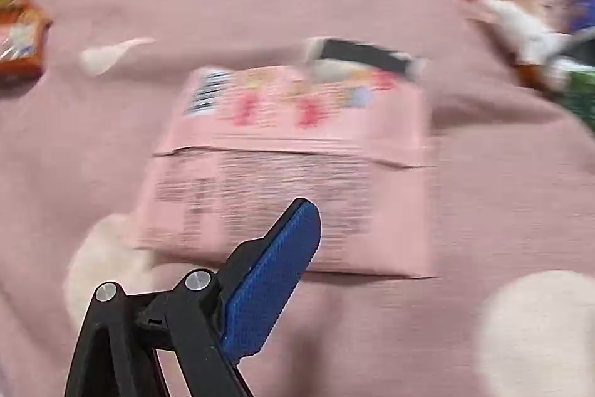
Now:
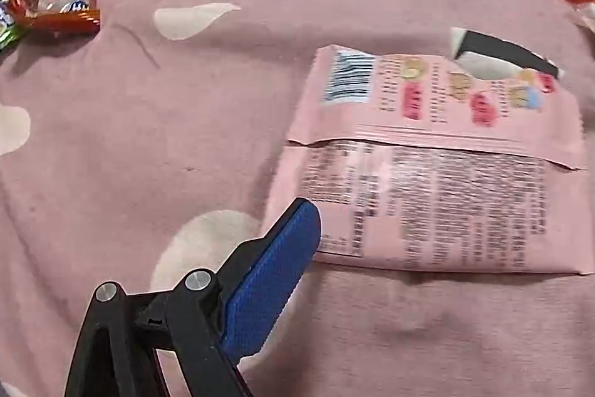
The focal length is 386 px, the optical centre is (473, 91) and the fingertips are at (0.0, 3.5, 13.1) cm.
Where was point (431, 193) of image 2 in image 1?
[252, 192]
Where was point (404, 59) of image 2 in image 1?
[256, 71]
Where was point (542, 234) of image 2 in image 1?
[360, 233]
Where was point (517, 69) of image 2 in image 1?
[361, 70]
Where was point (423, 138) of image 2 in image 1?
[250, 142]
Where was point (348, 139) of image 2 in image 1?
[191, 147]
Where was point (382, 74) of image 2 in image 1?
[229, 88]
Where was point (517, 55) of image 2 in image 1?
[368, 57]
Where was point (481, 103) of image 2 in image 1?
[310, 106]
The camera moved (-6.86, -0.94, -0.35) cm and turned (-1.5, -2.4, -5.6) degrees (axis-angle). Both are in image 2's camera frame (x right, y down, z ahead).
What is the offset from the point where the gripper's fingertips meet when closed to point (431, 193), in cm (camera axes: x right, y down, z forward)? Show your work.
In image 1: (252, 192)
Lens distortion: too large to triangulate
Depth ≈ 13.6 cm
Right of the camera = (x − centre x) × depth ÷ focal length = (431 − 473) × 13.6 ÷ 386 = -1.5 cm
Down from the camera = (y − centre y) × depth ÷ focal length = (193 − 91) × 13.6 ÷ 386 = 3.6 cm
Offset = (right, down, depth) − fingertips = (-1.5, 3.6, 13.6) − (0.0, 3.5, 13.1) = (-1.5, 0.1, 0.5) cm
Is that point where the fingertips would close? yes
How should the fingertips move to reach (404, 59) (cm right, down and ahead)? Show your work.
In image 1: (256, 71)
Lens distortion: too large to triangulate
Depth ≈ 17.9 cm
Right of the camera = (x − centre x) × depth ÷ focal length = (404 − 473) × 17.9 ÷ 386 = -3.2 cm
Down from the camera = (y − centre y) × depth ÷ focal length = (59 − 91) × 17.9 ÷ 386 = -1.5 cm
Offset = (right, down, depth) − fingertips = (-3.2, -1.5, 17.9) − (0.0, 3.5, 13.1) = (-3.2, -5.0, 4.8) cm
Is that point where the fingertips would close? no
